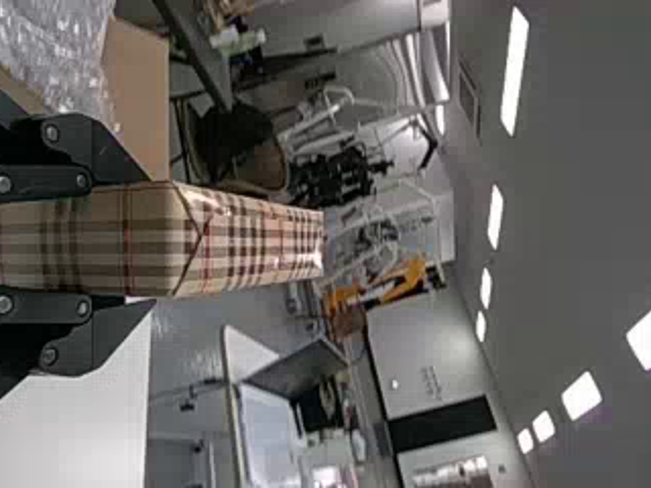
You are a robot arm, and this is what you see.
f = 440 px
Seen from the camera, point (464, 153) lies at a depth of 6.68 metres.
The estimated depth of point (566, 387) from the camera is 5.19 metres.
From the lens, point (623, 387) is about 3.68 metres away.
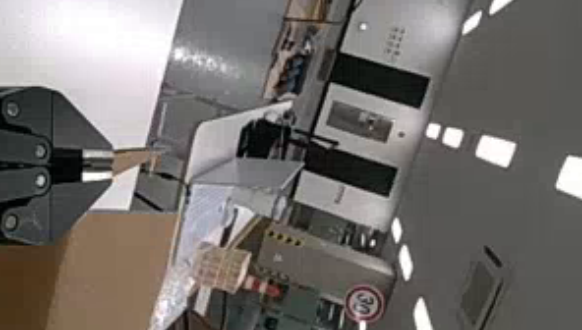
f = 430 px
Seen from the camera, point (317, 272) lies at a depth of 8.38 metres.
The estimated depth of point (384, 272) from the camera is 8.16 metres.
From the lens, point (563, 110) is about 3.79 metres away.
